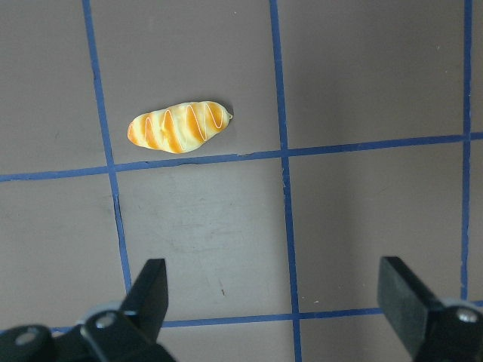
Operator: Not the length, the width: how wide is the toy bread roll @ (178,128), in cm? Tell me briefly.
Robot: For the toy bread roll @ (178,128), the width is 6.0 centimeters.
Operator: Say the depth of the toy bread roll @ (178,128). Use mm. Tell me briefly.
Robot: The toy bread roll @ (178,128) appears at a camera distance of 441 millimeters.
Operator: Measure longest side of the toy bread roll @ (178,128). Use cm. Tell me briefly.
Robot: The overall length of the toy bread roll @ (178,128) works out to 13.6 centimeters.
